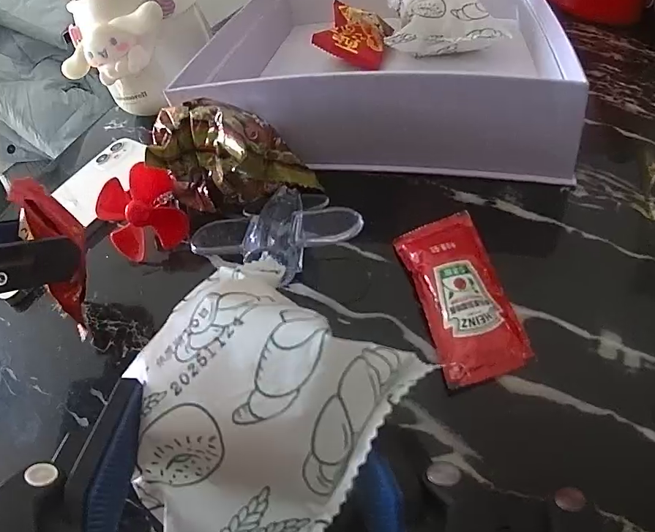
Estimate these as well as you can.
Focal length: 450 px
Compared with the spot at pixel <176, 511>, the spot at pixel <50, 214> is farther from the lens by 75 millimetres.
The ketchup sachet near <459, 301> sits 172 millimetres from the camera.
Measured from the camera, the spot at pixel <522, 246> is 193 millimetres away.
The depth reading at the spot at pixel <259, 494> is 93 millimetres.
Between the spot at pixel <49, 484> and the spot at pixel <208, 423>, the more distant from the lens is the spot at pixel <208, 423>.
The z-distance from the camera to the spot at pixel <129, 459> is 90 millimetres.
